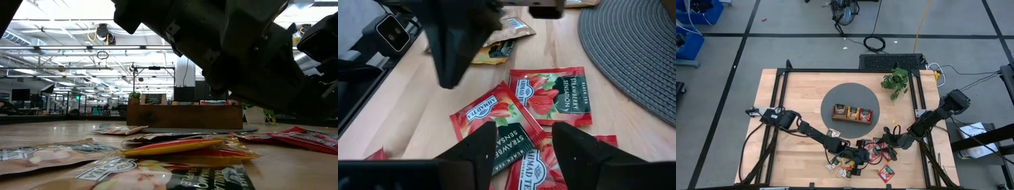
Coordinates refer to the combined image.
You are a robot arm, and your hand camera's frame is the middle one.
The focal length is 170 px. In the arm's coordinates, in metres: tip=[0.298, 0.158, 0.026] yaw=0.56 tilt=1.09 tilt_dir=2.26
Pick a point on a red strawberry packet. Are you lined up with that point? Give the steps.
Red strawberry packet: at (557, 95)
Where the gripper would land if it went straight down: (531, 144)
Offset right in the image ~ 0.027 m
Offset up in the image ~ 0.047 m
Image right, in the arm's axes = (cos(yaw), sin(yaw)) = (cos(0.56), sin(0.56)) = (0.847, 0.531)
Image up, in the arm's axes = (-sin(yaw), cos(yaw)) = (-0.531, 0.847)
Move = offset right * image right + offset up * image up = 0.027 * (0.847, 0.531) + 0.047 * (-0.531, 0.847) = (-0.002, 0.054) m
Goal = tip + move = (0.298, 0.158) + (-0.002, 0.054) = (0.296, 0.212) m
Length of the move = sqrt((-0.002)**2 + 0.054**2) = 0.054 m
Lined up (within 0.02 m)? 0.054 >= 0.02, so no
